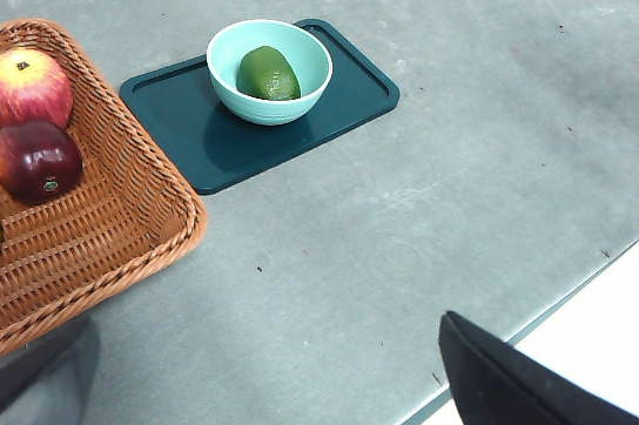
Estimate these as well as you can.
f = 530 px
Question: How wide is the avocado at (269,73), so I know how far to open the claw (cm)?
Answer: About 5.5 cm.

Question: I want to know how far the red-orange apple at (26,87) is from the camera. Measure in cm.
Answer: 42.2 cm, roughly.

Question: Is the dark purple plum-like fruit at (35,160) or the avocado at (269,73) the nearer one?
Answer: Going with the dark purple plum-like fruit.

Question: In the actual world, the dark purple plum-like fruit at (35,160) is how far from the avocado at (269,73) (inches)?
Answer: Estimated: 8.7 in.

